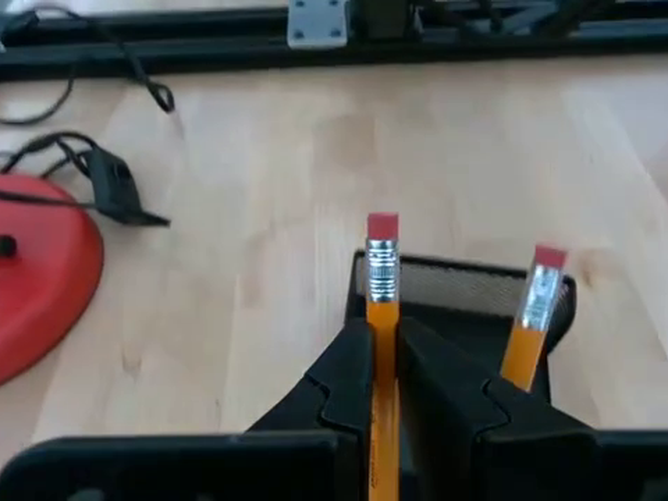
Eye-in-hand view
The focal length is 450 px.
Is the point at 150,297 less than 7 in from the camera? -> No.
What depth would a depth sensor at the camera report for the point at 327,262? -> It's roughly 10.8 in from the lens.
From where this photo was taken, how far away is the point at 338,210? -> It's 11.7 in away.
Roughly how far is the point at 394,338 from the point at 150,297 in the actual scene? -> Roughly 8.0 in.
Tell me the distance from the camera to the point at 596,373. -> The depth is 9.0 in.
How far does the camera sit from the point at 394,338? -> I'd estimate 4.0 in.
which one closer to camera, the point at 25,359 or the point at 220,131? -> The point at 25,359, it seems.
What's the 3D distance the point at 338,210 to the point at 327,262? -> Around 1.6 in, point to point.
